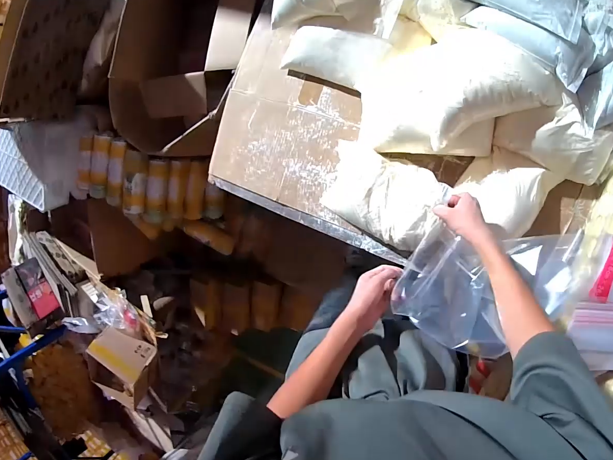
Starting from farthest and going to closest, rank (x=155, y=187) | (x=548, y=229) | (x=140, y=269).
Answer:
(x=140, y=269)
(x=155, y=187)
(x=548, y=229)

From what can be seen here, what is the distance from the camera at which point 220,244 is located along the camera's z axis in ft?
4.40

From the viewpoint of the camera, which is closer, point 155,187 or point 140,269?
point 155,187

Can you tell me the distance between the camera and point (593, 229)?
50.3cm

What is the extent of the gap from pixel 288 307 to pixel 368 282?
49.62 inches

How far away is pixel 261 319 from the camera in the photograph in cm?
162.1

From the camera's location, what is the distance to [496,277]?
404 mm

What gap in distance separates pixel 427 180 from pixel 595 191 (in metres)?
0.45

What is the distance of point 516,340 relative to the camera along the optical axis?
1.127 ft

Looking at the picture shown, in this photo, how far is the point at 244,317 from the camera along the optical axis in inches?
61.59

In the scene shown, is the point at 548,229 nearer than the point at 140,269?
Yes

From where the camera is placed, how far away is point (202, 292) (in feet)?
4.80

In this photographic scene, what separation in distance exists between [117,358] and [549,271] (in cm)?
143.9

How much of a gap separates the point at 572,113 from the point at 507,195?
0.751 ft

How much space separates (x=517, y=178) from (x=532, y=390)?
0.43m

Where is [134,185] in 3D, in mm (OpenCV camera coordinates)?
(-614, -147, 1007)

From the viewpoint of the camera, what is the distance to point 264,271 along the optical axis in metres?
1.68

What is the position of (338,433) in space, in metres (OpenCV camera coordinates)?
(0.022, 0.204, 0.273)

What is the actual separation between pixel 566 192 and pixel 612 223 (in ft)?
0.48

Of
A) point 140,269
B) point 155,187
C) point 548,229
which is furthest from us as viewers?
point 140,269

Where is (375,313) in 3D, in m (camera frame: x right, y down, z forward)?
(0.112, 0.138, 0.509)

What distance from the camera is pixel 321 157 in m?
0.73
